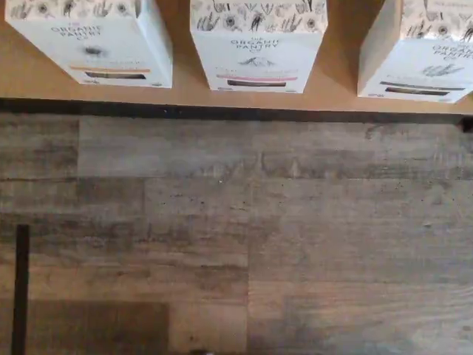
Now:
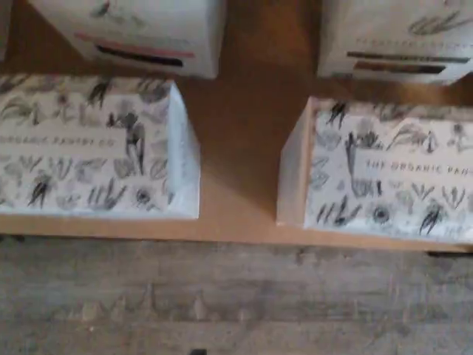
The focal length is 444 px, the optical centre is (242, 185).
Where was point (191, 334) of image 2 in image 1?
[290, 186]
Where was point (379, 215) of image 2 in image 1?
[441, 30]
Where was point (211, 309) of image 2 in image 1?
[305, 170]
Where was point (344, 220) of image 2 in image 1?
[422, 33]
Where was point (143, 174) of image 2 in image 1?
[311, 11]
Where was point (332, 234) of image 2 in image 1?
[397, 102]
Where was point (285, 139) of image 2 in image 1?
[363, 38]
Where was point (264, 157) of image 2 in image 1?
[348, 50]
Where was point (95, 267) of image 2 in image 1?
[222, 140]
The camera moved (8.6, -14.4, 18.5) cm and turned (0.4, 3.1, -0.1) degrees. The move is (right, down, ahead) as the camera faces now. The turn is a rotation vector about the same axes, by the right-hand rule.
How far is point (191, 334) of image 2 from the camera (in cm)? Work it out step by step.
Same point in image 1: (290, 186)
Lens distortion: small
Without the rotation = (290, 186) rotated by (-0.4, -3.1, 0.1) degrees = (266, 189)
Shift in y = 189 - 334 = -145 px
Pixels from centre = 189 - 185 = 4 px
Depth = (focal length · move down - pixels from centre · move ahead) / shift = (444 · (-14.4) - 4 · 18.5) / (-145) = (-6393.6 - 74) / (-145) = -6467.6 / (-145) = 44.6 cm
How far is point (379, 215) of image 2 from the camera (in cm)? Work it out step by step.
Same point in image 1: (441, 30)
Lens distortion: small
Without the rotation = (441, 30) rotated by (-0.4, -3.1, 0.1) degrees = (413, 37)
Shift in y = 37 - 215 = -178 px
Pixels from centre = 37 - 185 = -148 px
Depth = (focal length · move down - pixels from centre · move ahead) / shift = (444 · (-14.4) - (-148) · 18.5) / (-178) = (-6393.6 - (-2738)) / (-178) = -3655.6 / (-178) = 20.5 cm
